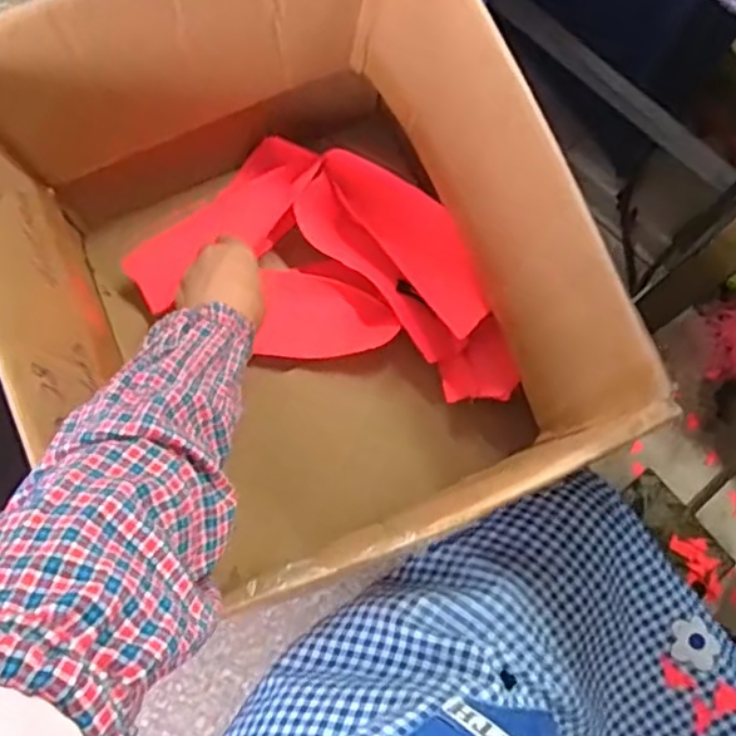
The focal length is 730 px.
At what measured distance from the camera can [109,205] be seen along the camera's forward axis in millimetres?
699

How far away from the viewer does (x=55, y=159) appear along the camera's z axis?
591 mm

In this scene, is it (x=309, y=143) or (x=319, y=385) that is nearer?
(x=319, y=385)

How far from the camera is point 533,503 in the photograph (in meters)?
0.530

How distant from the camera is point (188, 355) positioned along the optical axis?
45.1 cm

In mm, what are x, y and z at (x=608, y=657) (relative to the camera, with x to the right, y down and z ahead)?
(171, 207, 517)

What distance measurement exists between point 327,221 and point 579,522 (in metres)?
0.336

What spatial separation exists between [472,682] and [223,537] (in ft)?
0.577

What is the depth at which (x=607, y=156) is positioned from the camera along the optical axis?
1083 mm

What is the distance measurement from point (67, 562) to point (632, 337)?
0.320 m

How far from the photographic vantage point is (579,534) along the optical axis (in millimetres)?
520

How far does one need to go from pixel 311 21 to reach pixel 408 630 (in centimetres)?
45.6

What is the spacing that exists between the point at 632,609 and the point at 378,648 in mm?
196

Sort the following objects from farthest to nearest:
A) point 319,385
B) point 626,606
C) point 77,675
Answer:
point 319,385 → point 626,606 → point 77,675

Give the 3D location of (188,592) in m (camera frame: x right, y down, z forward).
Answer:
(-0.080, 0.100, 0.320)

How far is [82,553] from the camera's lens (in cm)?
28.0

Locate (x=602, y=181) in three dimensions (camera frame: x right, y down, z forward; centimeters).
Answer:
(34.6, -27.4, 109.4)

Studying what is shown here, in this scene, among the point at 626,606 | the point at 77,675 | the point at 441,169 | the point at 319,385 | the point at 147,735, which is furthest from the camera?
the point at 147,735

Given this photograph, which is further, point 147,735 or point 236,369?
point 147,735

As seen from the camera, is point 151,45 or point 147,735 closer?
point 151,45

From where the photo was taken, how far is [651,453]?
99.2 cm

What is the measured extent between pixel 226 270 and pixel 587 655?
384 mm

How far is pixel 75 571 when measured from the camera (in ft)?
0.893
